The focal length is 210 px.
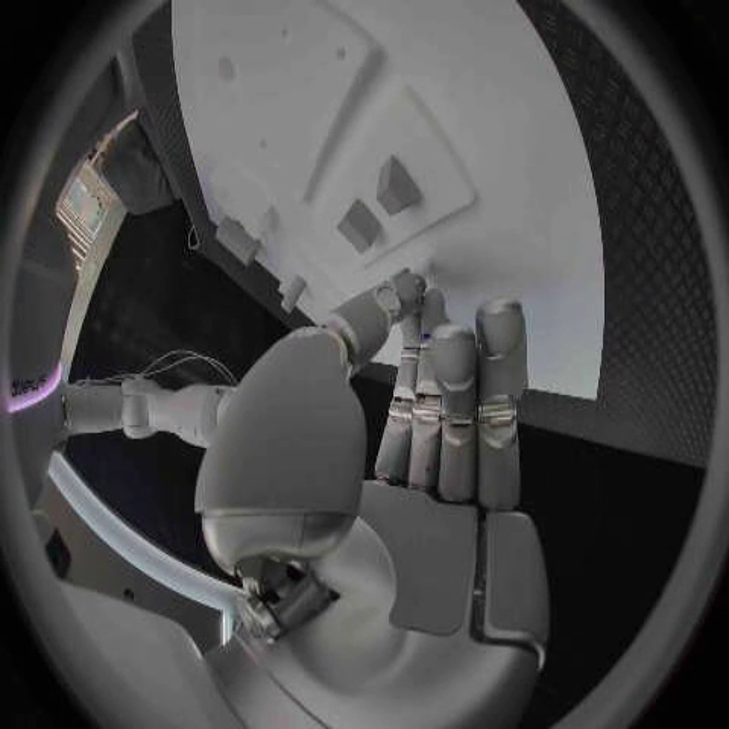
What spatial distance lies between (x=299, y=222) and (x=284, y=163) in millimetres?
58

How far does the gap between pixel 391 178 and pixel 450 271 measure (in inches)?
2.66

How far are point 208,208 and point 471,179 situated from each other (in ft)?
1.199

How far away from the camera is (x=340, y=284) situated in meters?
0.213

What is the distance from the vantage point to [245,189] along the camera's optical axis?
148 millimetres

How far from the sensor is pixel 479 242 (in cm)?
9.4

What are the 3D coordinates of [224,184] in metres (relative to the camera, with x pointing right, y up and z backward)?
(-0.156, 0.155, -0.154)

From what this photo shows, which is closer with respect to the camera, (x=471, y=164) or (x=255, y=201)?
(x=471, y=164)

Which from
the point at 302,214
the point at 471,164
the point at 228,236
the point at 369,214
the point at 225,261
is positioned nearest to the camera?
the point at 471,164

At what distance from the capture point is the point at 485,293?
11.9 cm

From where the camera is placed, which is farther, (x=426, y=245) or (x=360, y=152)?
(x=426, y=245)

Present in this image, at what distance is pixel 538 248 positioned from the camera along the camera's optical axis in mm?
73

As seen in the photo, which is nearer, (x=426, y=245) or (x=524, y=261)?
(x=524, y=261)

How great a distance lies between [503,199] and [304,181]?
0.119 meters

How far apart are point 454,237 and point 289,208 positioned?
0.140 metres

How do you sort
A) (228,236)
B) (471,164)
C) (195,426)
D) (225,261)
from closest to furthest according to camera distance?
(471,164)
(228,236)
(195,426)
(225,261)

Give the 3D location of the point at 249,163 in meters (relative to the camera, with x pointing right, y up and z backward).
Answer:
(-0.096, 0.131, -0.118)

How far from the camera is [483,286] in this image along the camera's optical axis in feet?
0.377

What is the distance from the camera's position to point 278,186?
13.3 cm

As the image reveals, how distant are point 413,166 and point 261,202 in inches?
6.13

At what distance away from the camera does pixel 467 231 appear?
94 millimetres

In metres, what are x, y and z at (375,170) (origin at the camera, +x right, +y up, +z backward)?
(0.004, 0.081, -0.089)

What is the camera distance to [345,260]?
0.565ft
